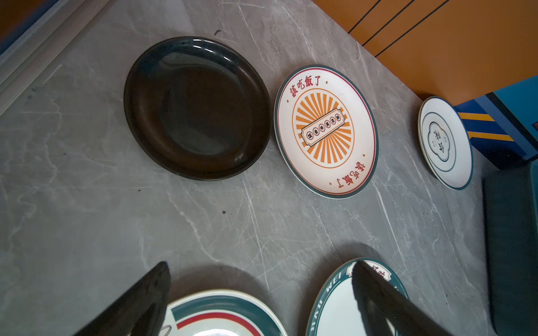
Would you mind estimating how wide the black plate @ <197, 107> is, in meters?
About 0.147 m.
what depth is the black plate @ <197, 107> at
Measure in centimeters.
Roughly 20.5 cm.
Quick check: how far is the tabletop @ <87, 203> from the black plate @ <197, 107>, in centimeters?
Around 12.9 cm, point to point.
